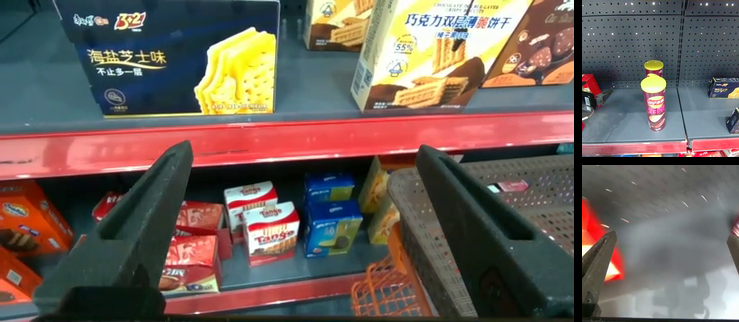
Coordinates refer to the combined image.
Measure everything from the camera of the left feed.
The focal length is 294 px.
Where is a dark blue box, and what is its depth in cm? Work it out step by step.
Position in the image: (171, 53)
Edges: (79, 58), (276, 58)
Size in pixels = 276 − 79 = 197 px
Real size ≈ 16.2 cm
Depth = focal length × real size ÷ size in pixels = 294 × 16.2 ÷ 197 = 24.2 cm
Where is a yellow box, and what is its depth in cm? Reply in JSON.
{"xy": [430, 49], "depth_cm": 25.9}
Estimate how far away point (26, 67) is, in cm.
33.8
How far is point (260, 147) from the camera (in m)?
0.30
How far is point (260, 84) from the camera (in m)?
0.27
